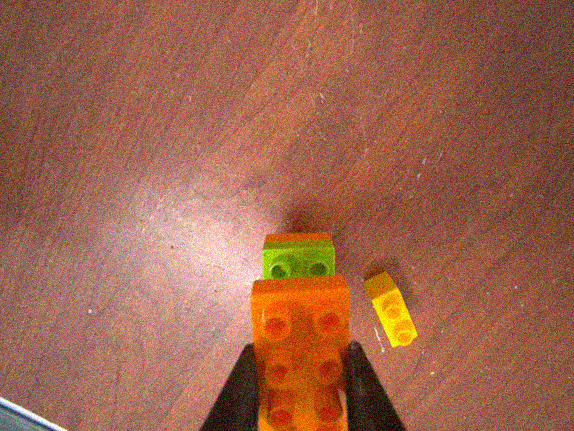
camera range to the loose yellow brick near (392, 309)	0.14 m
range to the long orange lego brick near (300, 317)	0.09 m
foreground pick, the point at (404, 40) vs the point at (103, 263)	The point at (404, 40)
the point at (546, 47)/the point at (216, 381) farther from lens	The point at (216, 381)
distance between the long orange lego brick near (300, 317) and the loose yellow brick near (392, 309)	0.08 m
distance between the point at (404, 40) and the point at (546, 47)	0.07 m
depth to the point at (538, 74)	0.13 m
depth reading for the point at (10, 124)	0.15 m
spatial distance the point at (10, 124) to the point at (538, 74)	0.28 m
